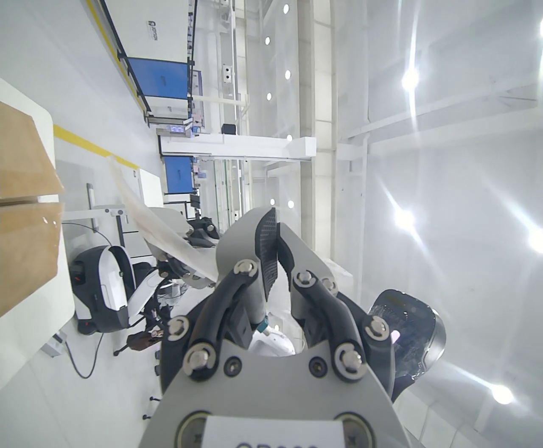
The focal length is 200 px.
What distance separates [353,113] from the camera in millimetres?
5004

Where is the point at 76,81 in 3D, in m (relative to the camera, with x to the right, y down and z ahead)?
(-1.873, -1.319, 1.710)

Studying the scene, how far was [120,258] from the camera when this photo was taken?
5.560 ft

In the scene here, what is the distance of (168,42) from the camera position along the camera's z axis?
262.8 centimetres

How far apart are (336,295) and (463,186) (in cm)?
464.9

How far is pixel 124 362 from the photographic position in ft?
7.234

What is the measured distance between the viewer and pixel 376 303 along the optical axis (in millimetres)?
537

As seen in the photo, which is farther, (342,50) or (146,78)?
(342,50)

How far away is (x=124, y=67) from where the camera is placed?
117.80 inches

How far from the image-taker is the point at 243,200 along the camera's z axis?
7.873m

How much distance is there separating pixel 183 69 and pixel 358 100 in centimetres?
388.0

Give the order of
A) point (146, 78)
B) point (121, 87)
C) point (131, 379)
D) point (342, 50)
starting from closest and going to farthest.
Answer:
point (131, 379)
point (121, 87)
point (146, 78)
point (342, 50)

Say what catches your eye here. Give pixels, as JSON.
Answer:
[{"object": "box", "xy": [25, 238]}, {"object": "strip", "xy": [140, 212]}]

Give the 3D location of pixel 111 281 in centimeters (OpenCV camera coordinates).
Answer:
(-126.4, 43.5, 148.2)

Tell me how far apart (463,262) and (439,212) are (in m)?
0.997

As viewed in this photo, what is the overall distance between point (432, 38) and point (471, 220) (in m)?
3.363

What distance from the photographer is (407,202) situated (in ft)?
13.998

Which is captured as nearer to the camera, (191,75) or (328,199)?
(191,75)
